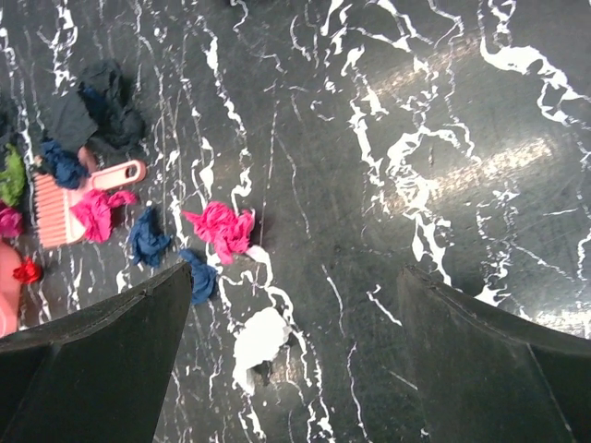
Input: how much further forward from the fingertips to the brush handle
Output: 20.4 cm
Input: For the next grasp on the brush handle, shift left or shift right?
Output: left
